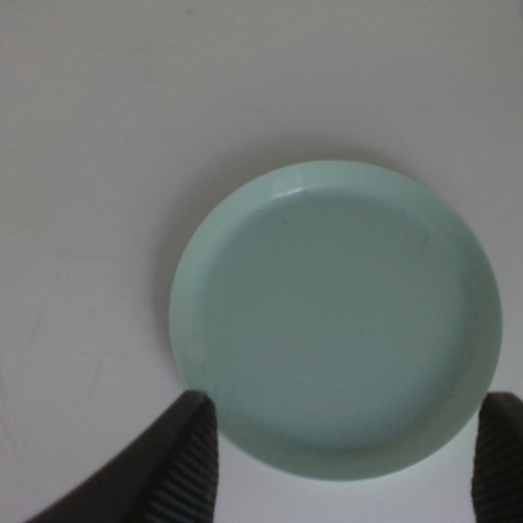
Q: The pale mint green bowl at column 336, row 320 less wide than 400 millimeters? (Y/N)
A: Y
